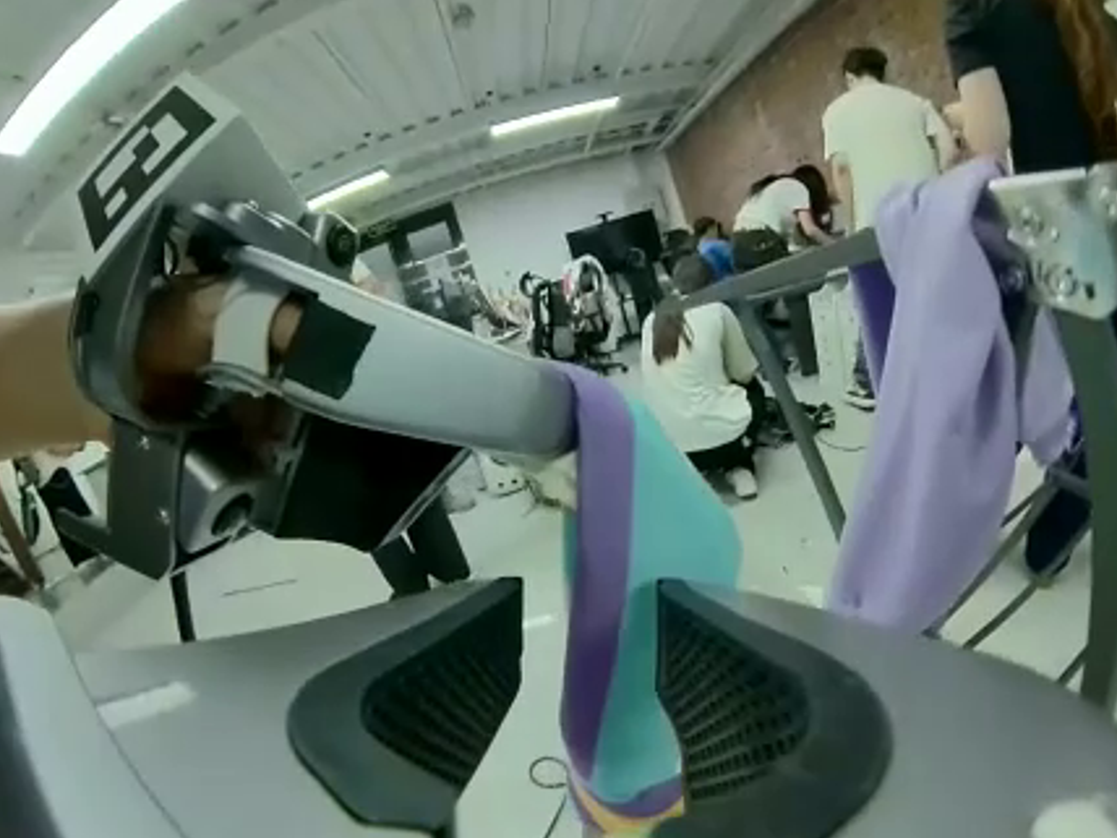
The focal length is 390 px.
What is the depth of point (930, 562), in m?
0.159
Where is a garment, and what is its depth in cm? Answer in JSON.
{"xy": [695, 392], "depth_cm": 133.0}
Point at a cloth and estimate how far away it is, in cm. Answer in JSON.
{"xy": [922, 531], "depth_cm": 16.2}
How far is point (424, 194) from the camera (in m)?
4.215
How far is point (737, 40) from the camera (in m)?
2.868
